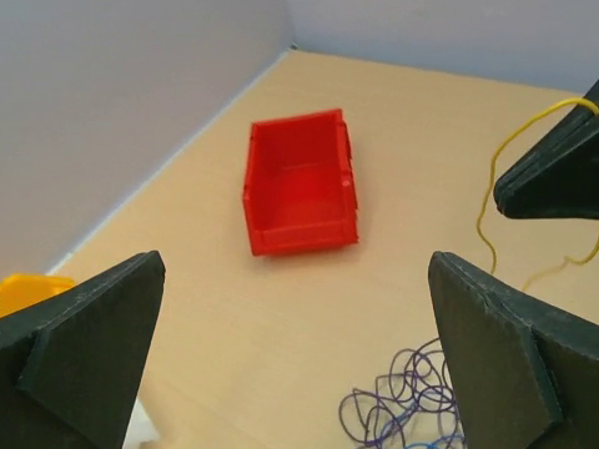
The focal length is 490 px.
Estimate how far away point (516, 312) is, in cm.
9.4
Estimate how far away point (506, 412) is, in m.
0.09
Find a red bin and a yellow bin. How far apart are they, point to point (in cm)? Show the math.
Red bin: at (301, 203), depth ≈ 62.0 cm
Yellow bin: at (20, 291), depth ≈ 52.5 cm
Gap across the image ≈ 31.7 cm
Depth gap = 62.0 − 52.5 = 9.5 cm
Straight-line distance = √(gap across the image² + depth gap²) = √(31.7² + 9.5²) = 33.1 cm
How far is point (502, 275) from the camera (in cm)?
50.2
